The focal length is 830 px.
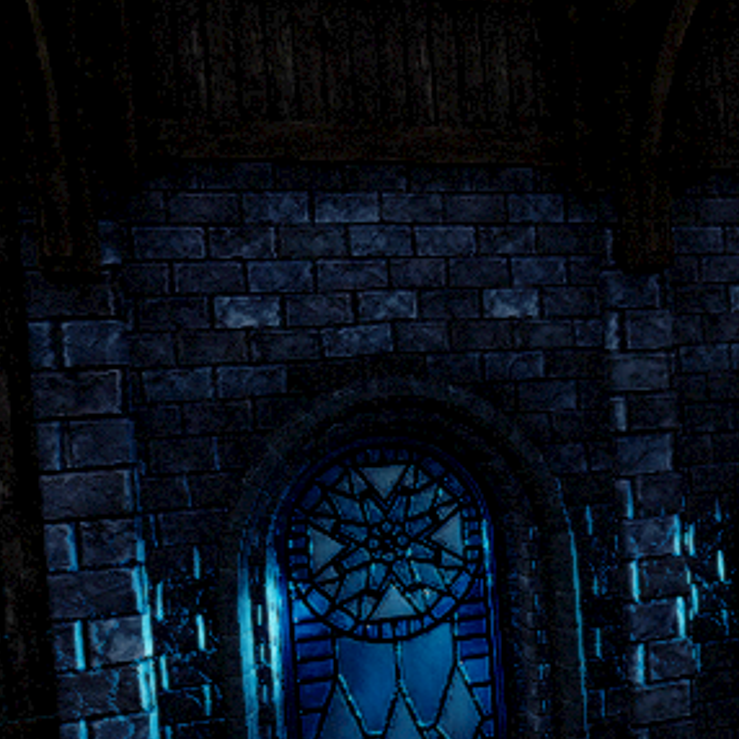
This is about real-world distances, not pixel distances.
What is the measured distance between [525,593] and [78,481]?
2385 mm

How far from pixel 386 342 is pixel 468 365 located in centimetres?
48

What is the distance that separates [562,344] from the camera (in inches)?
184

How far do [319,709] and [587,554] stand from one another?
180cm

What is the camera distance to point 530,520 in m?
4.51

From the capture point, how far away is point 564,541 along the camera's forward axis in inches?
169

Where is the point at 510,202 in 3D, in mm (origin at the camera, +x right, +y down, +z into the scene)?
(826, -934, 4726)

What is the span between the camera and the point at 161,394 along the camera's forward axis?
14.5 feet

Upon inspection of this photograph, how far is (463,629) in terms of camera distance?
486 centimetres

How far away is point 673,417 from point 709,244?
3.60 feet

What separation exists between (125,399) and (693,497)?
320 centimetres

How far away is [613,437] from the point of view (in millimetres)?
4628

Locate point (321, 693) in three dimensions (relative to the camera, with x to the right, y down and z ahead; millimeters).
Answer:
(-256, 1885, 4737)

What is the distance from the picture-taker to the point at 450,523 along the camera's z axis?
16.1ft

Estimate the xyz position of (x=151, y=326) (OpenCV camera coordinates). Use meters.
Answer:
(-1.06, -0.19, 4.44)

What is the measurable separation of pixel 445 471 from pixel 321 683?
4.67 ft

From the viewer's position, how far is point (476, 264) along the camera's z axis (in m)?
4.67

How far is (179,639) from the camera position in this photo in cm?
430
